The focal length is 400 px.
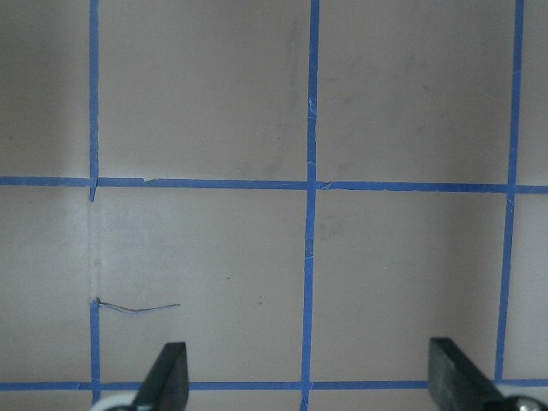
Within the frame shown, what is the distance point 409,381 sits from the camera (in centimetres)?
48.6

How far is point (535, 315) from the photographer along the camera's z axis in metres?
0.487

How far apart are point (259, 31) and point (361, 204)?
228mm

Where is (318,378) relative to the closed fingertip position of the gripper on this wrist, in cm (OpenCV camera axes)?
(4.0, 15.0, 32.0)

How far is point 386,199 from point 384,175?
2.7 centimetres

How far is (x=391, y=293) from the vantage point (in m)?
0.476

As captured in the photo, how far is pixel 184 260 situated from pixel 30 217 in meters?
0.179

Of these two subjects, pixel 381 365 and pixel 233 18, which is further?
pixel 381 365

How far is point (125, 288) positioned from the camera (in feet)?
1.510

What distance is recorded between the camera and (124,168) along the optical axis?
449 millimetres

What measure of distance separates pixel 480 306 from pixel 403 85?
0.281m

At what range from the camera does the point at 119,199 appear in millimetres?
452

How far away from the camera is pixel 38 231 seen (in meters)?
0.450

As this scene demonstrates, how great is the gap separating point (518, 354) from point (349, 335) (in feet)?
0.702

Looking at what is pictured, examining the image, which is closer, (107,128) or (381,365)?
(107,128)

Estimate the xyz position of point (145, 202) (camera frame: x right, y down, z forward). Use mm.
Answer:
(-148, -3, 453)

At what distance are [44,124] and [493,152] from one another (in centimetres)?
51.5

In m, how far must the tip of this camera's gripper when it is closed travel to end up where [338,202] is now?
0.316

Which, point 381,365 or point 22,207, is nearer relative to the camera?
point 22,207

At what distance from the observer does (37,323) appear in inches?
18.04

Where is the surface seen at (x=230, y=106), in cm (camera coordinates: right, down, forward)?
(-5.1, -11.2, 44.9)

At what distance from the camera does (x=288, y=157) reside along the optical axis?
457 millimetres

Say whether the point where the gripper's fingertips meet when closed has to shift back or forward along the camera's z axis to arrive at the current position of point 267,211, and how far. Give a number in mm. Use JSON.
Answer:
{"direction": "forward", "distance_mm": 301}

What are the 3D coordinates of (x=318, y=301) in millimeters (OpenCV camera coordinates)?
(51, 114, 472)

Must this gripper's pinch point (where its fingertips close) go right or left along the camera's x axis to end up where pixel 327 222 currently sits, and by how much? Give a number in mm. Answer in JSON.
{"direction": "right", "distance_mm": 49}
